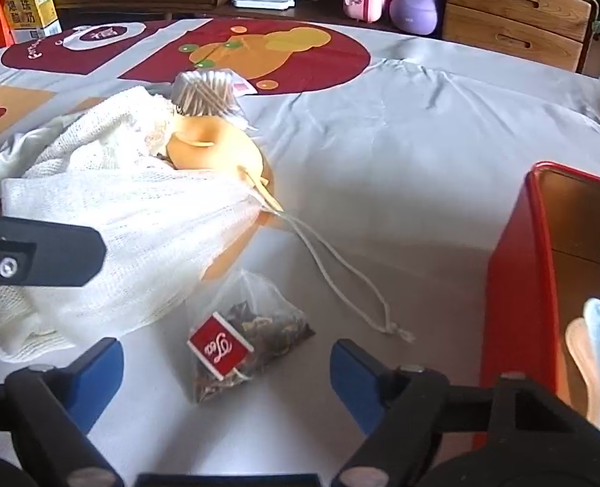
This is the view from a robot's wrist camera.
How far off is the tin at pixel x=544, y=288 from the bench at pixel x=395, y=164? Answer in a sentence. Answer: The Euclidean distance from the bench at pixel x=395, y=164 to the tin at pixel x=544, y=288 measures 6.9 inches.
The tin at pixel x=544, y=288 or the bench at pixel x=395, y=164: which one is farther away from the camera? Answer in a sentence. Answer: Looking at the tin at pixel x=544, y=288 and the bench at pixel x=395, y=164, the one further back is the bench.
What is the Euclidean distance between the tea bag at pixel x=240, y=344 and the coarse open-weave gauze bag at pixel x=140, y=213? Answer in a sentence. Answer: A straight line from the tea bag at pixel x=240, y=344 to the coarse open-weave gauze bag at pixel x=140, y=213 would be 3.0 inches long.
I want to know how far the point at x=268, y=189 is from the camera. Answer in a sentence. Answer: Measured from the camera, the point at x=268, y=189 is 11.0 inches away.
Camera-to-coarse open-weave gauze bag at pixel x=140, y=213 range? Answer in a sentence. Answer: The camera sees the coarse open-weave gauze bag at pixel x=140, y=213 at a depth of 7.9 inches.
Is the point at x=580, y=424 more in the foreground than the point at x=398, y=268? Answer: Yes
